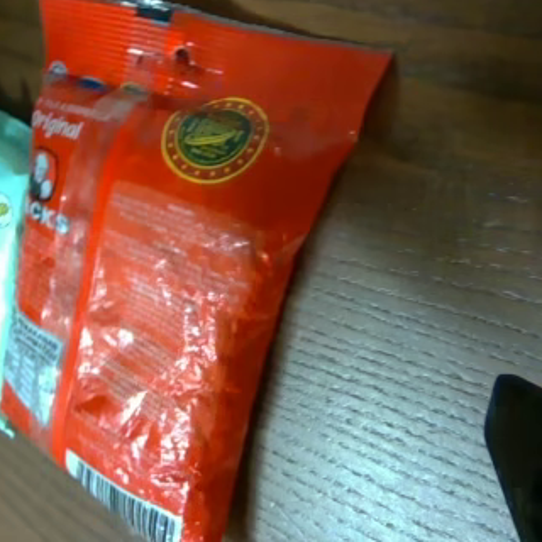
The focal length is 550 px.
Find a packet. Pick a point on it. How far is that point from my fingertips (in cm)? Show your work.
Where the fingertips would meet: pixel (195, 436), depth ~ 9.5 cm
Packet: pixel (199, 112), depth ~ 15.0 cm
Forward = object depth - fingertip depth = 15.0 - 9.5 = 5.5 cm
Right of the fingertips ~ 0.1 cm
Down from the fingertips ~ -6.8 cm
Total distance = sqrt(forward**2 + right**2 + down**2) = sqrt(5.5**2 + 0.1**2 + (-6.8)**2) = 8.7 cm
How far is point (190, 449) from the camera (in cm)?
14.8
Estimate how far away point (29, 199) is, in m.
0.177
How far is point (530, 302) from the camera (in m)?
0.124
